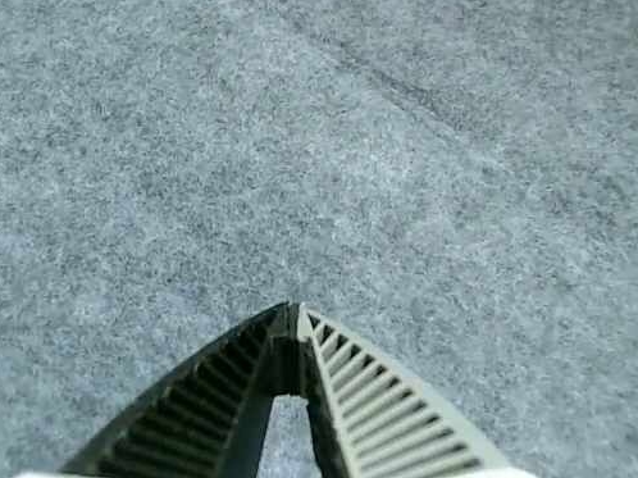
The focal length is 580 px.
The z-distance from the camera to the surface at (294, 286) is 16.5 centimetres.
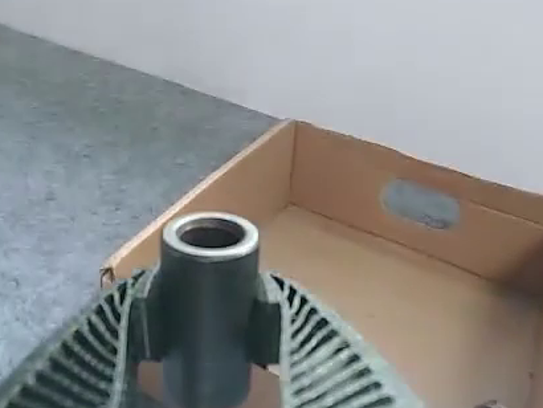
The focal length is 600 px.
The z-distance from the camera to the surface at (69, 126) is 48.1 centimetres.
